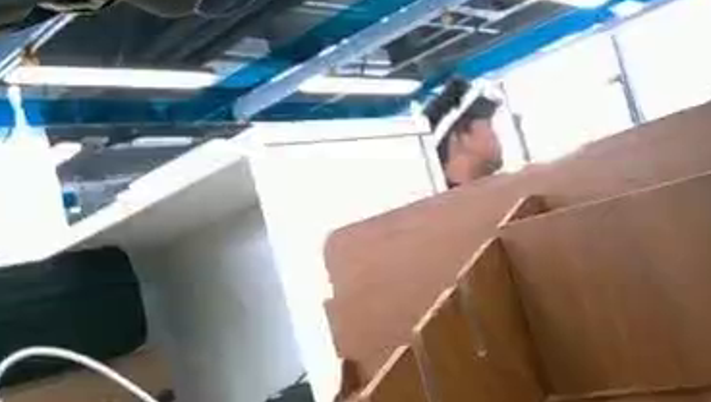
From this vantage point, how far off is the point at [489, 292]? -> 8.6in
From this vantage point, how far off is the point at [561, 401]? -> 8.9in
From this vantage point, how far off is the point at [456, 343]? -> 8.0in
